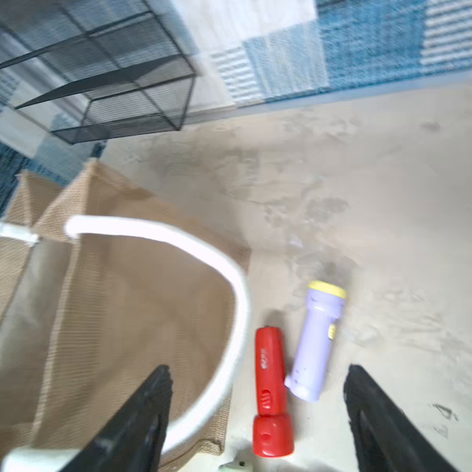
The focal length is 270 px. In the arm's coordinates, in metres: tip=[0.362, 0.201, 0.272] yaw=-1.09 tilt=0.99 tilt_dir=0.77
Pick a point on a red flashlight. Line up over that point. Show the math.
Red flashlight: at (272, 425)
Going straight down, the gripper lands at: (347, 380)
Error right in the picture ~ -0.077 m
Error up in the picture ~ -0.040 m
Picture right, in the arm's axes = (cos(yaw), sin(yaw)) = (cos(-1.09), sin(-1.09)) = (0.462, -0.887)
Picture up, in the arm's axes = (-sin(yaw), cos(yaw)) = (0.887, 0.462)
Move = error right * picture right + error up * picture up = -0.077 * (0.462, -0.887) + (-0.040) * (0.887, 0.462) = (-0.071, 0.050) m
New position = tip + move = (0.362, 0.201) + (-0.071, 0.050) = (0.291, 0.251) m
Length of the move = sqrt((-0.071)**2 + 0.050**2) = 0.087 m
Lined up to begin with (within 0.02 m)? 0.087 >= 0.02, so no
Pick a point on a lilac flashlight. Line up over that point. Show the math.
Lilac flashlight: at (303, 382)
Going straight down, the gripper lands at: (347, 380)
Error right in the picture ~ -0.042 m
Error up in the picture ~ -0.002 m
Picture right, in the arm's axes = (cos(yaw), sin(yaw)) = (cos(-1.09), sin(-1.09)) = (0.462, -0.887)
Picture up, in the arm's axes = (-sin(yaw), cos(yaw)) = (0.887, 0.462)
Move = error right * picture right + error up * picture up = -0.042 * (0.462, -0.887) + (-0.002) * (0.887, 0.462) = (-0.021, 0.036) m
New position = tip + move = (0.362, 0.201) + (-0.021, 0.036) = (0.341, 0.237) m
Length of the move = sqrt((-0.021)**2 + 0.036**2) = 0.042 m
Lined up to begin with (within 0.02 m)? 0.042 >= 0.02, so no
